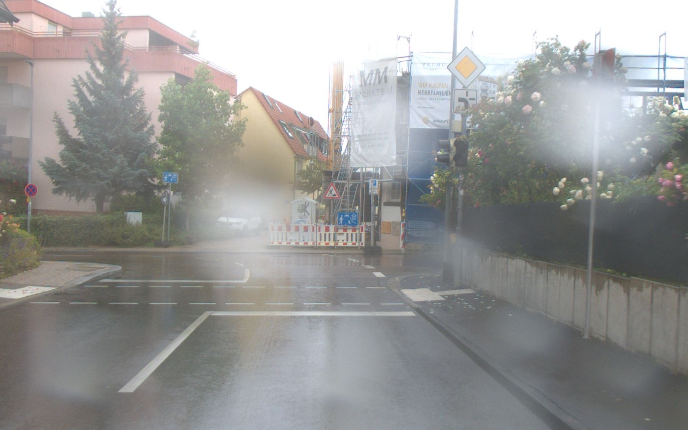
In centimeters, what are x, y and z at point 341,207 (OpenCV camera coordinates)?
(-11, -33, 3397)

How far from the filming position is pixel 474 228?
15042mm

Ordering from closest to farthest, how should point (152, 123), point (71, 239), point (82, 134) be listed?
point (71, 239) < point (82, 134) < point (152, 123)

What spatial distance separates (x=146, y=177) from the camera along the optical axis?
35293mm

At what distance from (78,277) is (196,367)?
34.2 ft

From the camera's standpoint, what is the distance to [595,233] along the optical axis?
26.8 ft

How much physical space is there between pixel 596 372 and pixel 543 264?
3813 millimetres

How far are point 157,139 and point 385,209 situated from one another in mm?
12770

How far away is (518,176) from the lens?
11.9 metres

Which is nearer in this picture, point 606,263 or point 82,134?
point 606,263

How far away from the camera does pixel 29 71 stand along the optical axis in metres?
41.0

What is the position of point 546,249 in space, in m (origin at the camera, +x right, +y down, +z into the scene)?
(2.98, 0.48, 10.44)

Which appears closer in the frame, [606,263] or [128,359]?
[128,359]

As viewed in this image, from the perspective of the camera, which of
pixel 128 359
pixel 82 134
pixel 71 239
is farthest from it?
pixel 82 134

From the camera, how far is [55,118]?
40.7 m

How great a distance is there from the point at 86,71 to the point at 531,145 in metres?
35.0

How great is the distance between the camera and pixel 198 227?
38956 mm

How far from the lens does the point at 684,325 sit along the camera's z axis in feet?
21.2

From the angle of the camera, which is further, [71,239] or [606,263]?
[71,239]

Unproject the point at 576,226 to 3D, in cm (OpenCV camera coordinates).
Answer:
(305, 15, 934)

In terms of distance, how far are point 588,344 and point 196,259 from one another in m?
26.8

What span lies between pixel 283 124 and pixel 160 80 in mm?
16789

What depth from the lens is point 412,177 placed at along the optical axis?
2942 centimetres
